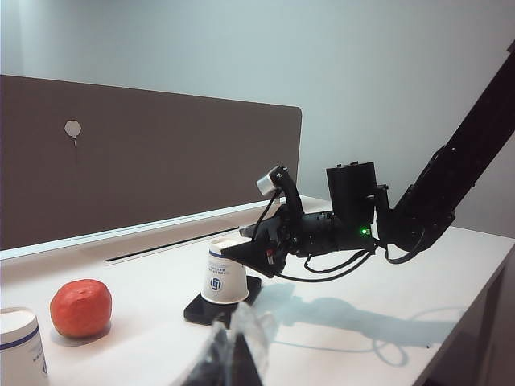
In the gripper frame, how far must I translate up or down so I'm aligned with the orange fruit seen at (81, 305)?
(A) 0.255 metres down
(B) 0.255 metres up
A
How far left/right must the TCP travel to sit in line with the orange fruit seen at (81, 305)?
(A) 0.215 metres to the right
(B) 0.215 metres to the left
B
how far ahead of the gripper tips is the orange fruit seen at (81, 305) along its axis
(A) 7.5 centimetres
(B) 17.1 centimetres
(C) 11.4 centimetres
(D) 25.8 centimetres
D
